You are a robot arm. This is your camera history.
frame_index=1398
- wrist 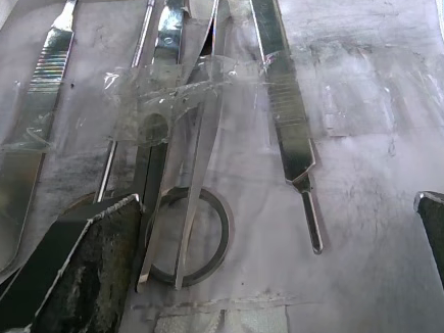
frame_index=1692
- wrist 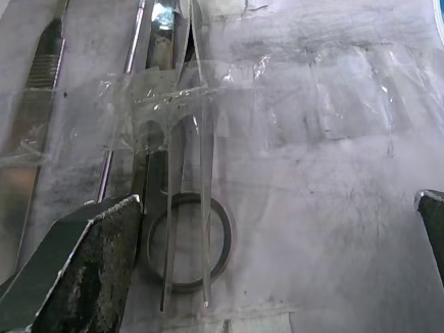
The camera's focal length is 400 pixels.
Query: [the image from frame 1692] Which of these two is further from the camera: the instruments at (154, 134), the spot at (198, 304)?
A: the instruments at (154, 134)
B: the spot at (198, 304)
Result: A
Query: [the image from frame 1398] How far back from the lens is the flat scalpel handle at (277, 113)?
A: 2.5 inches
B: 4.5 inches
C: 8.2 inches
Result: B
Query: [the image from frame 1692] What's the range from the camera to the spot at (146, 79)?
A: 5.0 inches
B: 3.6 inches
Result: A
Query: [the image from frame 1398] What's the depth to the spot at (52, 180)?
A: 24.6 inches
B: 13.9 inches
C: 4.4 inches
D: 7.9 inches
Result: C
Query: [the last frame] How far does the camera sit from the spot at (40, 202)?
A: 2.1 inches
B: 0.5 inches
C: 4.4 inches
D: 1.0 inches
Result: C
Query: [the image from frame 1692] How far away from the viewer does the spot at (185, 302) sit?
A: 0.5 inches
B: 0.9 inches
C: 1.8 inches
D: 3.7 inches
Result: D
